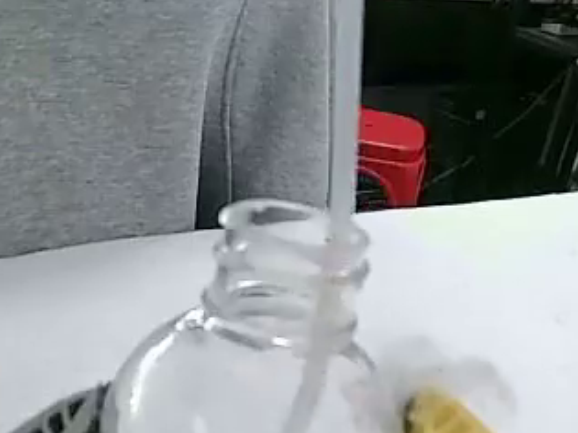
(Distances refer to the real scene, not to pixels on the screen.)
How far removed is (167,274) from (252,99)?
0.162 meters

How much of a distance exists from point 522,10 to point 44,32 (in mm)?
1657

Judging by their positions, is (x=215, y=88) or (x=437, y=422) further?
(x=215, y=88)

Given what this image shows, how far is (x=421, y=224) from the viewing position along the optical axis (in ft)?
2.288

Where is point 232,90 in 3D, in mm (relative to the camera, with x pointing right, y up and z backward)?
(-43, 94, -623)

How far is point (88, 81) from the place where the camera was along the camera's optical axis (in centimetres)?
53.9

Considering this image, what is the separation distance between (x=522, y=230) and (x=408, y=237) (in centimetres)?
10.4

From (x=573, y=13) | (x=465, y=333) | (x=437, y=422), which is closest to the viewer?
(x=437, y=422)

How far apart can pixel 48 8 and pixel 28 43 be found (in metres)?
0.025

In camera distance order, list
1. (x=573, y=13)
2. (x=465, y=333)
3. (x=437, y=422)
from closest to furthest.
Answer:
(x=437, y=422) → (x=465, y=333) → (x=573, y=13)

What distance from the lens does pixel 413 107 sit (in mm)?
2156

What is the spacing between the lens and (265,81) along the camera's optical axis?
637 mm

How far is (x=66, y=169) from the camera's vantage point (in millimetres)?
557

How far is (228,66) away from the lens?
0.609 m

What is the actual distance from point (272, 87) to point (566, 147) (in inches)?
57.06

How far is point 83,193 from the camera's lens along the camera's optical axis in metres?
0.574

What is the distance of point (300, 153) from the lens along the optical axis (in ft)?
2.222

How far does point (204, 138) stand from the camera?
63.0cm

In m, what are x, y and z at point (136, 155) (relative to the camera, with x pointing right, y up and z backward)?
(-0.108, 0.044, -0.582)

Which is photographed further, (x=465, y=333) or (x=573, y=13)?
(x=573, y=13)

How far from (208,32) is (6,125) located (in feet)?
0.510

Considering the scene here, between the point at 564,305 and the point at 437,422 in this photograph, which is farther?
the point at 564,305

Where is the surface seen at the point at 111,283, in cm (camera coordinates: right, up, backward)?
(-11.7, -4.4, -53.6)
